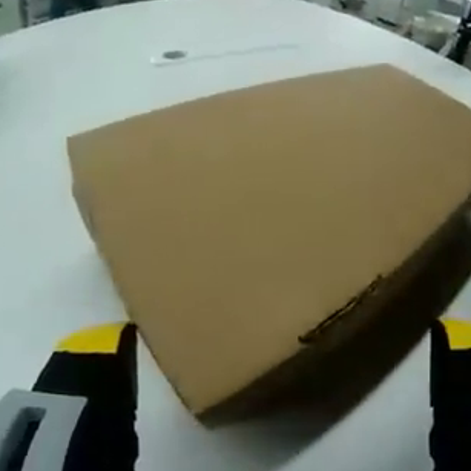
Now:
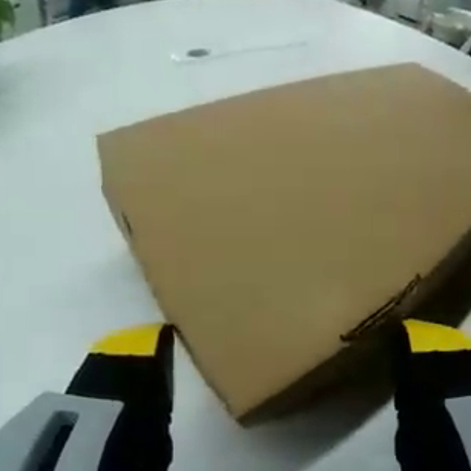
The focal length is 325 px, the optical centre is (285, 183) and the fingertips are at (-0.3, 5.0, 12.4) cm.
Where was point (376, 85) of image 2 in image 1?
[345, 86]
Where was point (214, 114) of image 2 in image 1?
[186, 115]
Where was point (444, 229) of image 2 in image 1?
[409, 229]
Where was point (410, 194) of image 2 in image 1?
[373, 193]
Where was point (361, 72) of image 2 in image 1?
[336, 74]
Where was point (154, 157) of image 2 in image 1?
[119, 158]
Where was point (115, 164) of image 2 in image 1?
[85, 166]
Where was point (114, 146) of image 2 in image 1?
[84, 148]
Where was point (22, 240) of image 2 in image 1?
out of view
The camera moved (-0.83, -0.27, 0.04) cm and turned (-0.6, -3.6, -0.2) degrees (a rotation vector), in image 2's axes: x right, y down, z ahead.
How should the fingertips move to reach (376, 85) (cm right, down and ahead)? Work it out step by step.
Same point in image 1: (345, 86)
Lens distortion: small
With the camera's turn undone = (345, 86) rotated by (0.6, 3.6, 0.2) degrees = (367, 81)
Parallax in x = 367 - 376 = -9 px, too small to triangulate
Depth by eye ≈ 23.7 cm
Right of the camera ≈ 7.1 cm
Down from the camera ≈ -7.6 cm
From the fingertips = (right, down, depth) - fingertips = (7.1, -7.6, 23.7) - (-0.3, 5.0, 12.4) = (7.4, -12.6, 11.3) cm
Between the fingers? no
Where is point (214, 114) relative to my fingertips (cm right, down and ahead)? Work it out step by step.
Same point in image 1: (186, 115)
Lens distortion: too large to triangulate
Depth by eye ≈ 16.4 cm
Right of the camera ≈ -3.7 cm
Down from the camera ≈ -3.6 cm
From the fingertips = (right, down, depth) - fingertips = (-3.7, -3.6, 16.4) - (-0.3, 5.0, 12.4) = (-3.4, -8.6, 4.0) cm
Between the fingers? no
